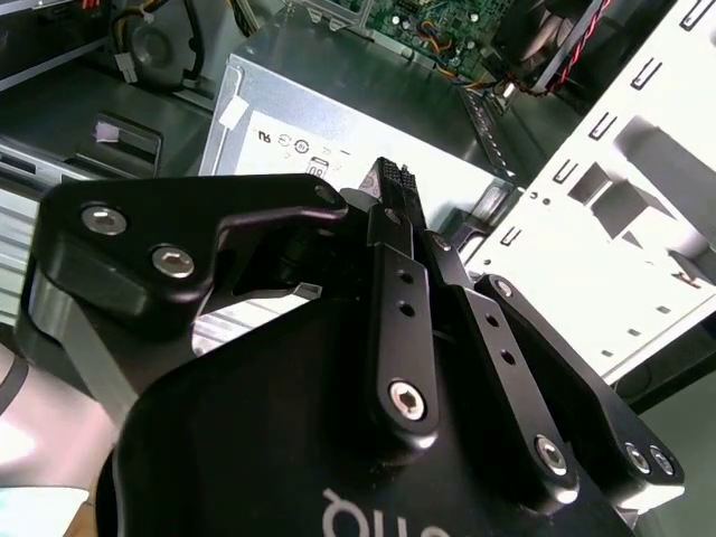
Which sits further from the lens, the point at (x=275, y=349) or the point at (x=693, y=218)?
The point at (x=693, y=218).
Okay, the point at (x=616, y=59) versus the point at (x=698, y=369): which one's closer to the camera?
The point at (x=616, y=59).
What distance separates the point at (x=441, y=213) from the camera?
22.0 cm.
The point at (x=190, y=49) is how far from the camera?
32.0 cm.
